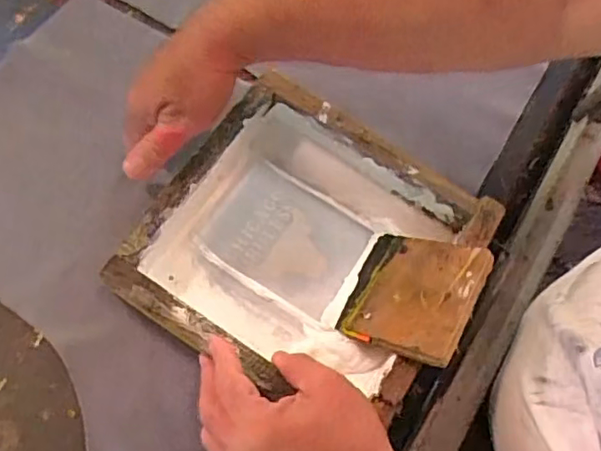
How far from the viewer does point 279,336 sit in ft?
1.67

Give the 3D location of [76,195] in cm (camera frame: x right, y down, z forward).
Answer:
(-20.8, -2.8, 55.3)

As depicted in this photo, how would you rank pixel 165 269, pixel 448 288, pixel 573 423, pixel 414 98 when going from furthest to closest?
pixel 414 98 → pixel 165 269 → pixel 448 288 → pixel 573 423

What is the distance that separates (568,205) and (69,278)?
46.6 centimetres

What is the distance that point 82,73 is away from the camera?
0.61 meters

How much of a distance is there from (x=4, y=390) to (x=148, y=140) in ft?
0.77

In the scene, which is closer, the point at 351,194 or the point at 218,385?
the point at 218,385

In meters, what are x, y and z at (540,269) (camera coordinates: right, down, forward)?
(0.222, 0.041, 0.552)

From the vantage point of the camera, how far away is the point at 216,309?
518 mm

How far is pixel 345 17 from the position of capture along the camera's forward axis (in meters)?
0.41

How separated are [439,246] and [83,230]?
315mm

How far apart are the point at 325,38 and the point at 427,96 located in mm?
190

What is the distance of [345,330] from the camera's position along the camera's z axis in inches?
19.13

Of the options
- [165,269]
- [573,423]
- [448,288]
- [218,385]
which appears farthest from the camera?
[165,269]

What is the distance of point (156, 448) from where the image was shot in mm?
466

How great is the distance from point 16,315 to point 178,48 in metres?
0.27

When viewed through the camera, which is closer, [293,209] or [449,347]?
[449,347]

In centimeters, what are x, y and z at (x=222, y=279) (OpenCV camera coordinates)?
(-6.9, 4.8, 52.8)

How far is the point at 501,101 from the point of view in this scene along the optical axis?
0.60 metres

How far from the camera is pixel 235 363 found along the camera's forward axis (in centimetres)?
43.0

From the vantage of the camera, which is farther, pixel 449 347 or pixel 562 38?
pixel 449 347

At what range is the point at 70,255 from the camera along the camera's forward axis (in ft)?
1.73

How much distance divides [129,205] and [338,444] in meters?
0.29
